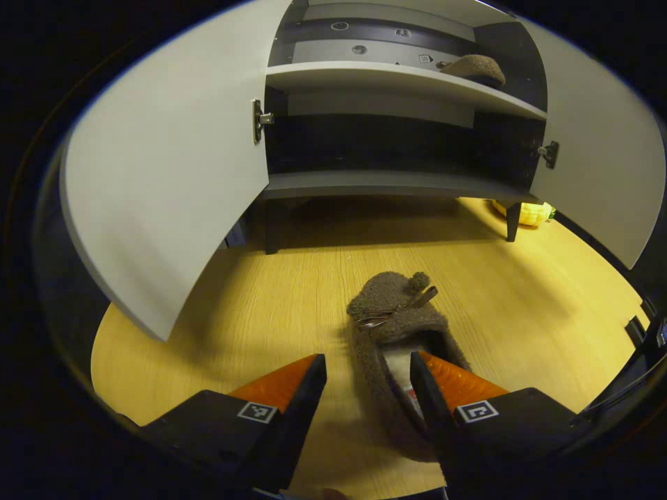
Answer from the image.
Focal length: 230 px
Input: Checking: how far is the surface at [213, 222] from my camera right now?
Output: 16cm
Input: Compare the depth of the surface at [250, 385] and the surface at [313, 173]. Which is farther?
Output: The surface at [313, 173]
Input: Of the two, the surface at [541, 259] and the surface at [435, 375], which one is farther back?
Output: The surface at [541, 259]
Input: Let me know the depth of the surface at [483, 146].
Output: 39cm
